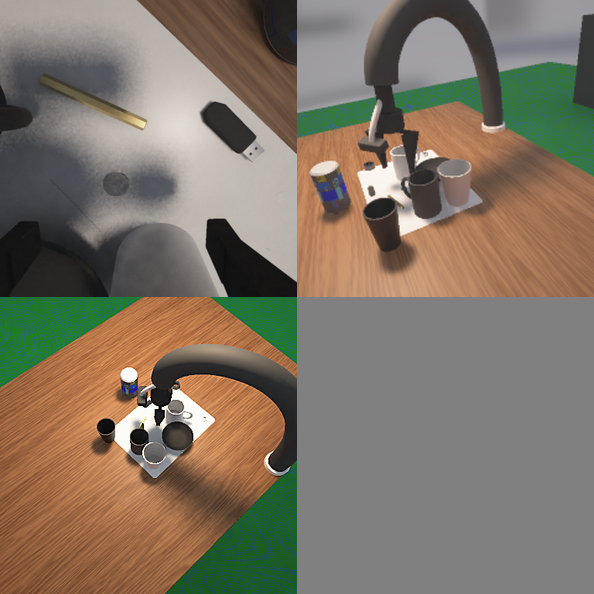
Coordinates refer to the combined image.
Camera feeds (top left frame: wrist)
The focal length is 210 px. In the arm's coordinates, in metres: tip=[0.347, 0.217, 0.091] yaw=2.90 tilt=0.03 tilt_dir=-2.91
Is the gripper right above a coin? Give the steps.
Coin: pixel (115, 183)
Where the gripper would land: (128, 190)
Offset right in the image: about -0.009 m
Offset up in the image: about 0.006 m
Image right, in the arm's axes = (cos(yaw), sin(yaw)) = (cos(2.90), sin(2.90)) = (-0.971, 0.239)
Image up, in the arm's axes = (-sin(yaw), cos(yaw)) = (-0.239, -0.971)
Move = offset right * image right + offset up * image up = -0.009 * (-0.971, 0.239) + 0.006 * (-0.239, -0.971) = (0.007, -0.008) m
Goal = tip + move = (0.347, 0.217) + (0.007, -0.008) = (0.354, 0.209) m
Length of the move = sqrt(0.007^2 + (-0.008)^2) = 0.011 m
Lined up (within 0.02 m)? 0.011 < 0.02, so yes
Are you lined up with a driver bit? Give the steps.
Driver bit: pixel (92, 101)
Where the gripper would land: (128, 190)
Offset right in the image: about -0.022 m
Offset up in the image: about 0.065 m
Image right, in the arm's axes = (cos(yaw), sin(yaw)) = (cos(2.90), sin(2.90)) = (-0.971, 0.239)
Image up, in the arm's axes = (-sin(yaw), cos(yaw)) = (-0.239, -0.971)
Move = offset right * image right + offset up * image up = -0.022 * (-0.971, 0.239) + 0.065 * (-0.239, -0.971) = (0.006, -0.068) m
Goal = tip + move = (0.347, 0.217) + (0.006, -0.068) = (0.353, 0.149) m
Length of the move = sqrt(0.006^2 + (-0.068)^2) = 0.068 m
Lined up (within 0.02 m)? 0.068 >= 0.02, so no
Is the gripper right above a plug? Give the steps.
Plug: pixel (232, 130)
Where the gripper would land: (128, 190)
Offset right in the image: about 0.071 m
Offset up in the image: about 0.044 m
Image right, in the arm's axes = (cos(yaw), sin(yaw)) = (cos(2.90), sin(2.90)) = (-0.971, 0.239)
Image up, in the arm's axes = (-sin(yaw), cos(yaw)) = (-0.239, -0.971)
Move = offset right * image right + offset up * image up = 0.071 * (-0.971, 0.239) + 0.044 * (-0.239, -0.971) = (-0.079, -0.026) m
Goal = tip + move = (0.347, 0.217) + (-0.079, -0.026) = (0.268, 0.191) m
Length of the move = sqrt((-0.079)^2 + (-0.026)^2) = 0.083 m
Lined up (within 0.02 m)? 0.083 >= 0.02, so no
